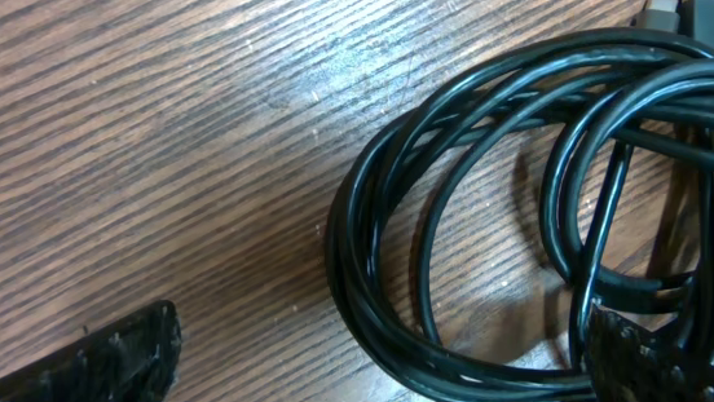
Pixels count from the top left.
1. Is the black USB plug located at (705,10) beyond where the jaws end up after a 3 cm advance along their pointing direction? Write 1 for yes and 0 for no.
1
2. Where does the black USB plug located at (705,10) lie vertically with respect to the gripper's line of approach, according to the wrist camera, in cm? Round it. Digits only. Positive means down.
-6
